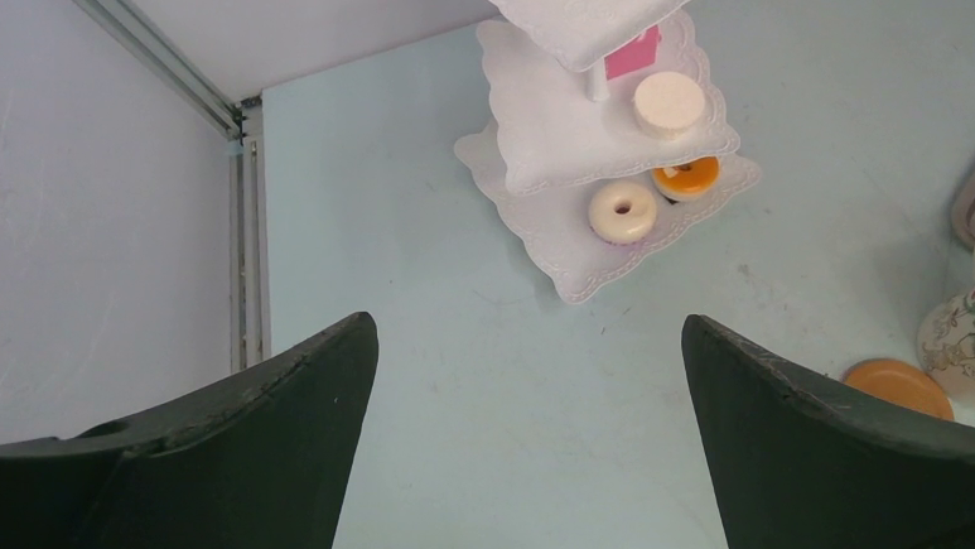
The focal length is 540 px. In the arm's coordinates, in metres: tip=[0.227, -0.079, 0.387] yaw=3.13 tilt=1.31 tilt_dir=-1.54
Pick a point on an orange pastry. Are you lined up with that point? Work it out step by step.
Orange pastry: at (683, 183)
Spot straight below the gripper: (596, 449)
Gap right in the image ~ 0.100 m
Gap up in the image ~ 0.247 m
Image right, in the arm's axes = (cos(yaw), sin(yaw)) = (cos(3.13), sin(3.13)) = (-1.000, 0.012)
Image up, in the arm's axes = (-sin(yaw), cos(yaw)) = (-0.012, -1.000)
Move = gap right * image right + gap up * image up = 0.100 * (-1.000, 0.012) + 0.247 * (-0.012, -1.000) = (-0.103, -0.246) m
Target = tip + move = (0.227, -0.079) + (-0.103, -0.246) = (0.124, -0.325) m
Distance to move = sqrt((-0.103)**2 + (-0.246)**2) = 0.267 m
Lined up (within 0.02 m)? 0.267 >= 0.02, so no
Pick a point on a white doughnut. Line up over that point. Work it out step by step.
White doughnut: at (623, 210)
Spot straight below the gripper: (596, 449)
Gap right in the image ~ 0.039 m
Gap up in the image ~ 0.227 m
Image right, in the arm's axes = (cos(yaw), sin(yaw)) = (cos(3.13), sin(3.13)) = (-1.000, 0.012)
Image up, in the arm's axes = (-sin(yaw), cos(yaw)) = (-0.012, -1.000)
Move = gap right * image right + gap up * image up = 0.039 * (-1.000, 0.012) + 0.227 * (-0.012, -1.000) = (-0.042, -0.227) m
Target = tip + move = (0.227, -0.079) + (-0.042, -0.227) = (0.185, -0.306) m
Distance to move = sqrt((-0.042)**2 + (-0.227)**2) = 0.231 m
Already lined up (within 0.02 m)? 0.231 >= 0.02, so no
